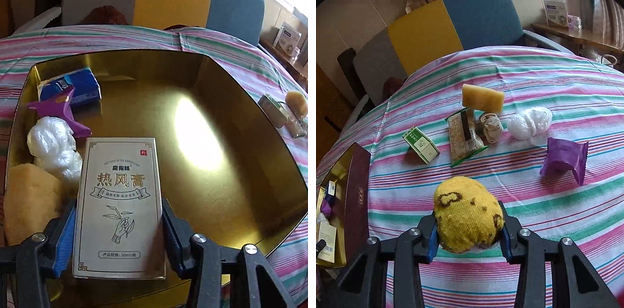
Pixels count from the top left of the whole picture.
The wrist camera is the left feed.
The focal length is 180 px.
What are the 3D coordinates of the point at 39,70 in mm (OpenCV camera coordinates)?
(-149, -116, 194)

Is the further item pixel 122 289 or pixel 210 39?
pixel 210 39

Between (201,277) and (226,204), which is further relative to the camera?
(226,204)

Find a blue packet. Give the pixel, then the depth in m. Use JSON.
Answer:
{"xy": [83, 83], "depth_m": 0.193}

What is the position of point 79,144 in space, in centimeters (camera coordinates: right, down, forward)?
(-8.0, -1.1, 18.6)

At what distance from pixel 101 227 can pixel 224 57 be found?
0.508 meters

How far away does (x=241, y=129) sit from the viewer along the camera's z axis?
0.807 feet

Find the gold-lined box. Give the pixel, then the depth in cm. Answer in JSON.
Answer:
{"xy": [226, 131], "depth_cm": 25.1}

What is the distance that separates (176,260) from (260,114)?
0.695 feet

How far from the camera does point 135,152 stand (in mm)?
121

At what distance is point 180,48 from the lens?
0.394 m

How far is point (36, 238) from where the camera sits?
0.210 feet

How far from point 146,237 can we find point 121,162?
0.049 m

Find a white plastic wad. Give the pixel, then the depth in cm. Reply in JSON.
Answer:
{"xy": [54, 148], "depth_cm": 13.2}

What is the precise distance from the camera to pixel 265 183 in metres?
0.211

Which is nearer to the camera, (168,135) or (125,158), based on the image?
(125,158)

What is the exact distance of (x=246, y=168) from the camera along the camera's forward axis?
220 mm

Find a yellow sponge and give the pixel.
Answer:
(30, 202)

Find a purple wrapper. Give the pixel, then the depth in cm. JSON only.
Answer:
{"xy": [63, 113], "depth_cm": 15.9}

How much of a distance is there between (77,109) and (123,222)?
17.1cm

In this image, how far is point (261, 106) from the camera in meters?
0.329

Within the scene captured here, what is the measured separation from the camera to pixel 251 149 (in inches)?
9.25
